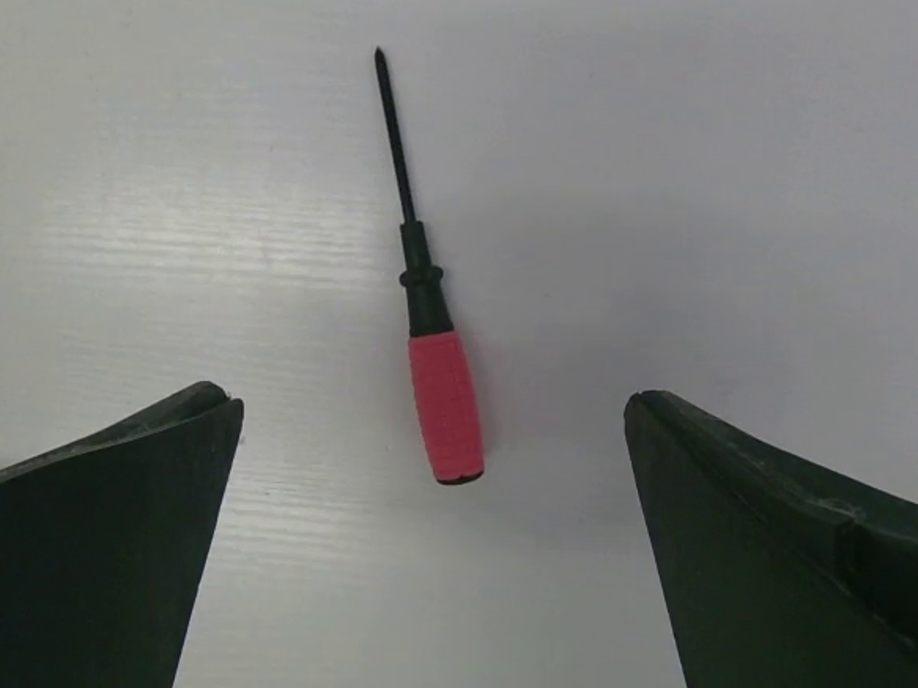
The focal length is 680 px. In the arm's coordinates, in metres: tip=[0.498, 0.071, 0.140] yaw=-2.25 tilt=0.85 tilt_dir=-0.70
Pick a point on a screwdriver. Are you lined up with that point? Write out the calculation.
Screwdriver: pixel (440, 372)
Spot straight below the gripper: (425, 349)
Gap right in the image ≈ 0.006 m
Gap up in the image ≈ -0.008 m
Image right, in the arm's axes = (cos(yaw), sin(yaw)) = (cos(-2.25), sin(-2.25)) = (-0.628, -0.778)
Image up, in the arm's axes = (-sin(yaw), cos(yaw)) = (0.778, -0.628)
Move = gap right * image right + gap up * image up = 0.006 * (-0.628, -0.778) + (-0.008) * (0.778, -0.628) = (-0.010, 0.000) m
New position = tip + move = (0.498, 0.071) + (-0.010, 0.000) = (0.488, 0.071) m
Distance to move = sqrt((-0.010)^2 + 0.000^2) = 0.010 m
Lined up (within 0.02 m)? 0.010 < 0.02, so yes
